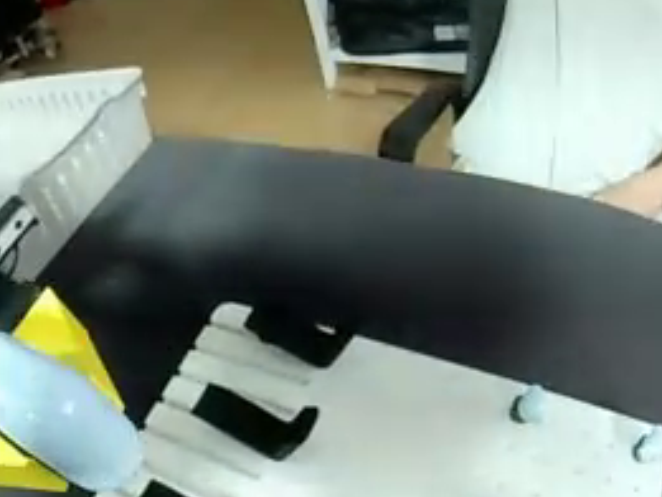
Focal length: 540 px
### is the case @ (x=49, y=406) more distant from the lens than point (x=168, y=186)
No

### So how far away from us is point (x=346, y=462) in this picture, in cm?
25.9 cm

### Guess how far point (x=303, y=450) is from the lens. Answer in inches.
10.4 in

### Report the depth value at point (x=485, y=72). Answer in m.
0.880 m

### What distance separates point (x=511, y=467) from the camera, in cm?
25.0 cm

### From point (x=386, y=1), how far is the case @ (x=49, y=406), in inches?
77.5 in

